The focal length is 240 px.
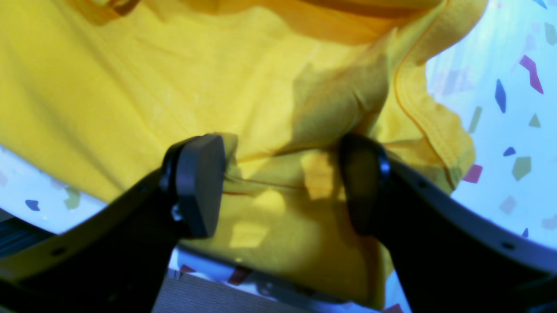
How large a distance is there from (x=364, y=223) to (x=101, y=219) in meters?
0.083

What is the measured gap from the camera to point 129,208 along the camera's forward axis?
0.066m

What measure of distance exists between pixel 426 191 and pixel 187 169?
0.237 feet

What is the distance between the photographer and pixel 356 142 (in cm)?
9.5

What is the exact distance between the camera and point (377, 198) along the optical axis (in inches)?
3.16

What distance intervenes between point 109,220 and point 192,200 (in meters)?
0.023

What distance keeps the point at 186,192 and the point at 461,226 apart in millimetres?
75

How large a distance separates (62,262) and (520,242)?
3.74 inches

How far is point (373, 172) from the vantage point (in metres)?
0.081

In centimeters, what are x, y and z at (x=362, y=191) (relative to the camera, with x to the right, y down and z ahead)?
(3.1, 1.3, 8.9)

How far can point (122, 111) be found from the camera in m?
0.117

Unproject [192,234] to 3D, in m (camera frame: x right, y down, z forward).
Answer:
(-0.031, 0.028, 0.086)

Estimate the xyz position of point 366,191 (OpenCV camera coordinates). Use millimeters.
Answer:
(32, 13, 87)

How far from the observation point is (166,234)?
0.080 m

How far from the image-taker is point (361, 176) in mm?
90

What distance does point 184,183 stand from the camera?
2.96 inches

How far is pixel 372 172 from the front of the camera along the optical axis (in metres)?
0.082
